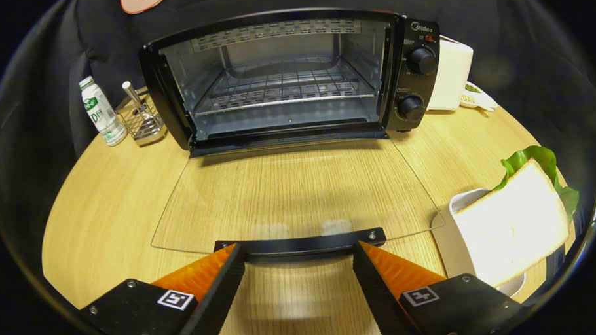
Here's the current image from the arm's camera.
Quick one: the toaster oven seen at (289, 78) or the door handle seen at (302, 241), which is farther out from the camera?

the toaster oven

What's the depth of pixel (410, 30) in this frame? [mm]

Approximately 153 mm.

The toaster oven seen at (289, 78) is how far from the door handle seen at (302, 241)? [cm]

approx 32.5 cm

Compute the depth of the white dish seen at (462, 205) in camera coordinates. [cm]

Roughly 17.1 cm.

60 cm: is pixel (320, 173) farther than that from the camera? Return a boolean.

False

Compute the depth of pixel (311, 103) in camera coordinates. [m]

About 0.300 m.

